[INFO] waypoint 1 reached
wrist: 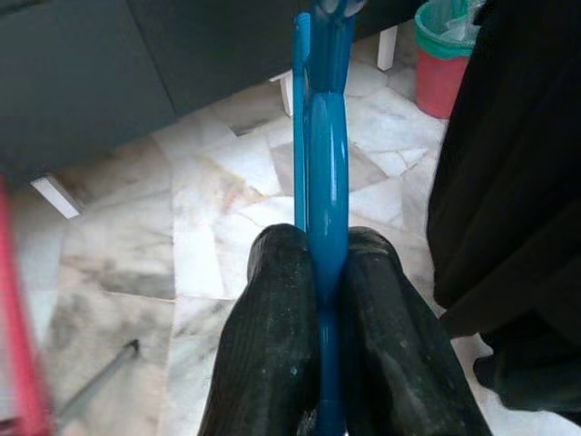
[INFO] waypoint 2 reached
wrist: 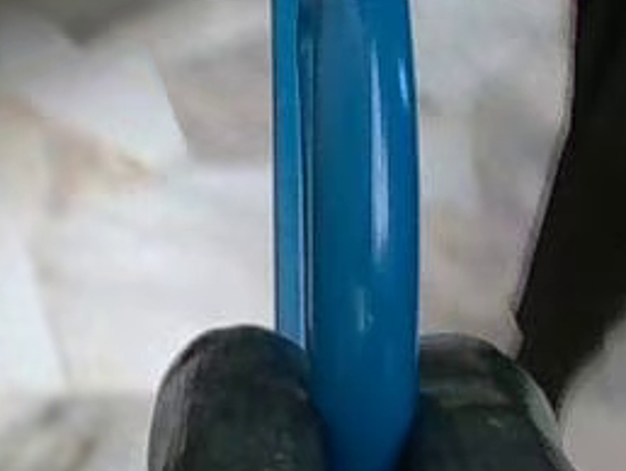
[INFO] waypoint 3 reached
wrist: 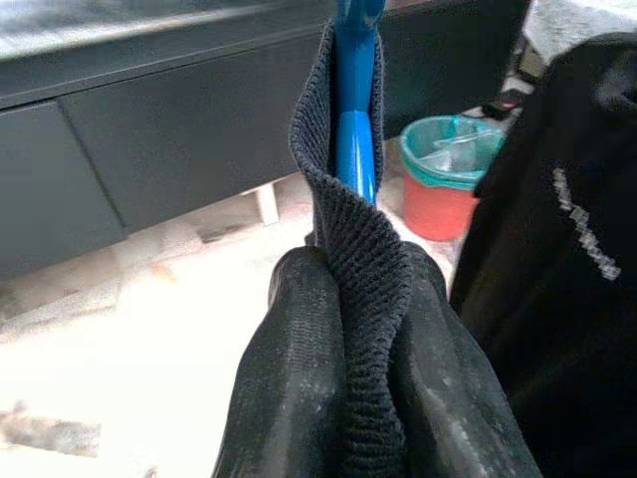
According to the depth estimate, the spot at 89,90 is sixty-three centimetres from the camera.
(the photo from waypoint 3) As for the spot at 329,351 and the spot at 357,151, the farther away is the spot at 357,151.
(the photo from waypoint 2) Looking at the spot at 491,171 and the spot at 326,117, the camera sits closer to the spot at 326,117.
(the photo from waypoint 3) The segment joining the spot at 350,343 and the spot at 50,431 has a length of ninety-five centimetres.
